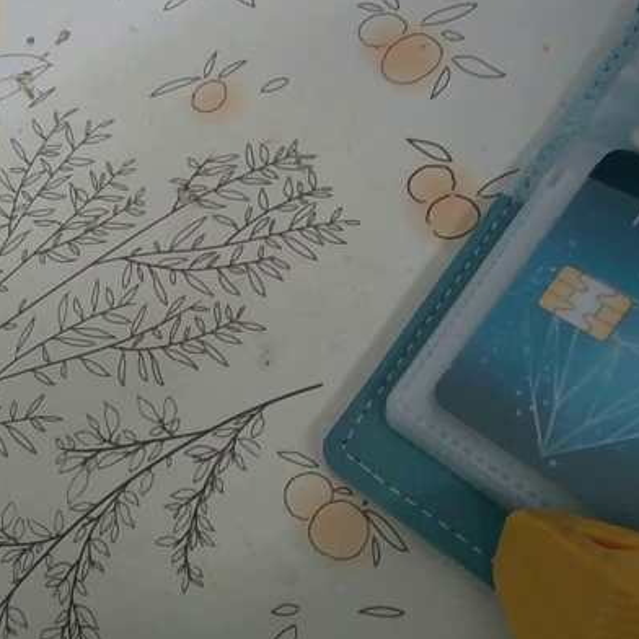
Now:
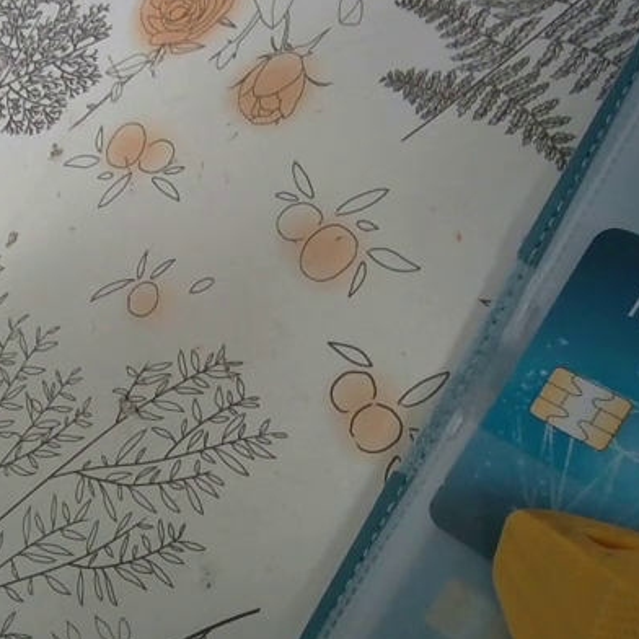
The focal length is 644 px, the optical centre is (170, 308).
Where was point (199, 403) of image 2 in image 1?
[266, 193]
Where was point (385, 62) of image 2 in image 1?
out of view
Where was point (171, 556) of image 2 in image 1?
[228, 336]
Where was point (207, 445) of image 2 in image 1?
[273, 232]
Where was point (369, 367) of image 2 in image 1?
[448, 162]
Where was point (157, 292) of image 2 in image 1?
[225, 90]
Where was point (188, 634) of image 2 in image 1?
[241, 410]
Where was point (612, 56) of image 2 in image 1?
out of view
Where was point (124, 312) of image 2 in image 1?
[188, 107]
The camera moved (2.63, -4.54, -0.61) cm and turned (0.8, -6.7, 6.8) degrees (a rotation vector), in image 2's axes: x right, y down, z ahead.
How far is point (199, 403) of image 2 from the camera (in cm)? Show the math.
In image 1: (266, 193)
Lens distortion: small
Without the rotation = (266, 193) rotated by (-0.8, 6.7, -6.8) degrees = (330, 184)
Disparity in y = 184 - 403 = -219 px
Pixels from centre = 184 - 308 = -124 px
Depth = (focal length * move down - pixels from centre * move ahead) / disparity = (644 * (-4.54) - (-124) * (-0.61)) / (-219) = (-2923.76 - 75.64) / (-219) = -2999.4 / (-219) = 13.7 cm
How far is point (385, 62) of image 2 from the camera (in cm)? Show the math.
In image 1: out of view, so can't triangulate
Depth by eye ~ 14.0 cm
